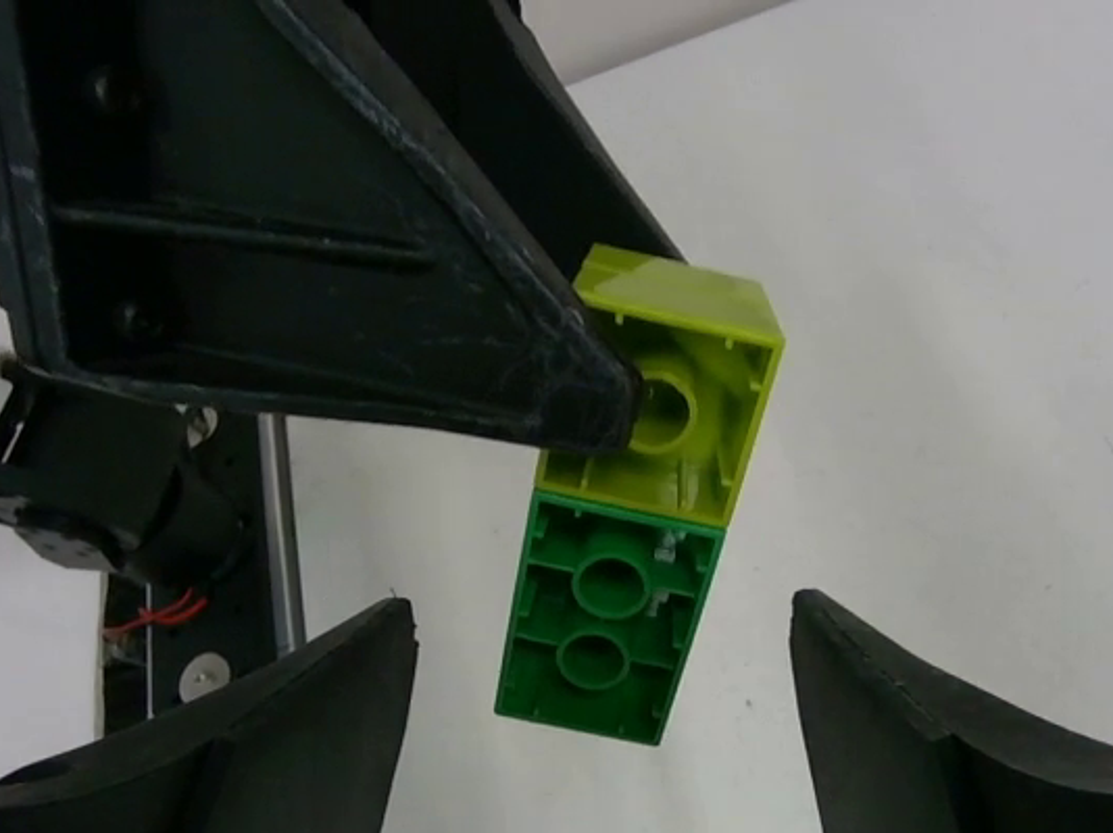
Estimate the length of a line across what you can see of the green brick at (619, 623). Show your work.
Actual size ≈ 3.1 cm
Opposite edges: (513, 601), (690, 639)
Size in pixels = sqrt((690 - 513)^2 + (639 - 601)^2) = 181 px
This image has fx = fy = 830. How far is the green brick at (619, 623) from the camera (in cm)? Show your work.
Depth = focal length * actual size / size in pixels = 830 * 3.1 / 181 = 14.2 cm
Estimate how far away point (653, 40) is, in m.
0.590
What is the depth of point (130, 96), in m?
0.111
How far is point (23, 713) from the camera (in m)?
0.461
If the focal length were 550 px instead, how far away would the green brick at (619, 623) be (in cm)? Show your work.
Depth = focal length * actual size / size in pixels = 550 * 3.1 / 181 = 9.4 cm
